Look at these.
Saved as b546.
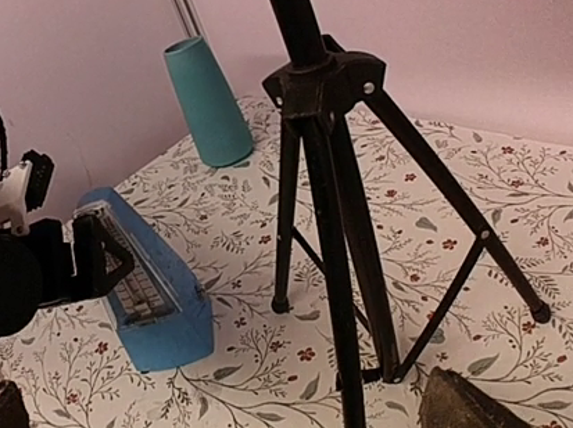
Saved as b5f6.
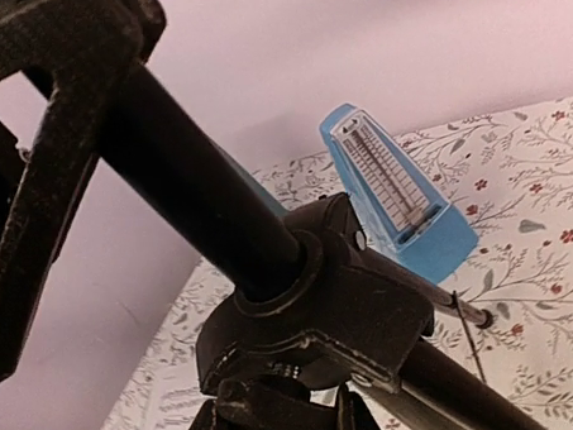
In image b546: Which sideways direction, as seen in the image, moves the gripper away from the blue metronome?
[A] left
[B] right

[B]

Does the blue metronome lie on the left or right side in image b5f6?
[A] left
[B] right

[B]

